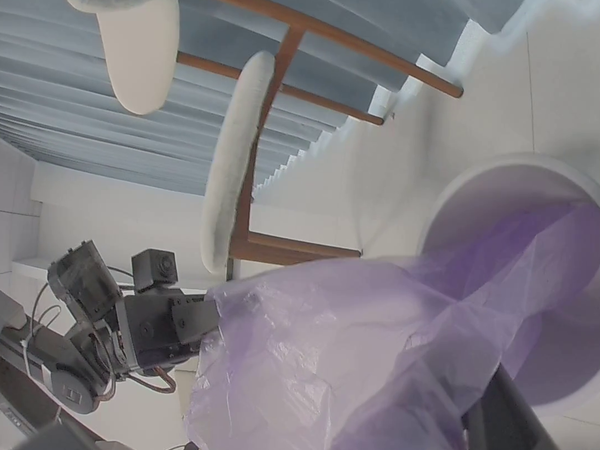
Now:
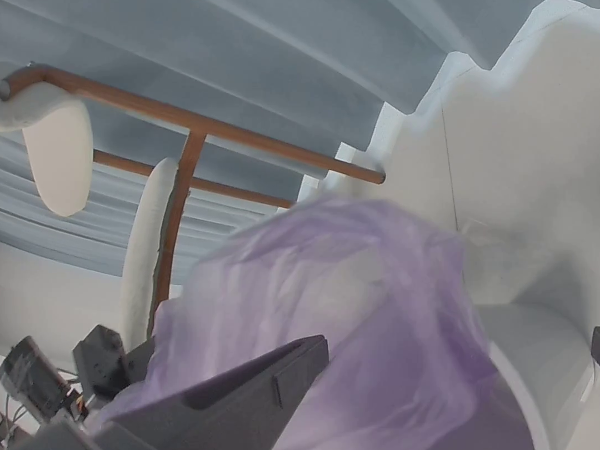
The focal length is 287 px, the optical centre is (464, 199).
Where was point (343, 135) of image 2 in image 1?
[426, 48]
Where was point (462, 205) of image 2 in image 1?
[541, 121]
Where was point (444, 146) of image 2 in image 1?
[527, 66]
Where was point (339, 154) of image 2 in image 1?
[421, 65]
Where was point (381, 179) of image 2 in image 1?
[459, 93]
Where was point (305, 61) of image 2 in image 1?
out of view
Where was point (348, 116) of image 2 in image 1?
[434, 30]
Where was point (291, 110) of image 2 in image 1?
[382, 19]
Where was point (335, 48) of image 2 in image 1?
out of view
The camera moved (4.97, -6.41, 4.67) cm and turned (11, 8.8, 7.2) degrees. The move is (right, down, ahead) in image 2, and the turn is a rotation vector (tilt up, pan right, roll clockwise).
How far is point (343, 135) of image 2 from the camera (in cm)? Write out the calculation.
Match in image 1: (426, 48)
Lens distortion: too large to triangulate
Depth by eye ~ 60.8 cm
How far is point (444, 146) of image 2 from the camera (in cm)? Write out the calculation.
Match in image 1: (527, 66)
Lens distortion: too large to triangulate
Depth by eye ~ 54.7 cm
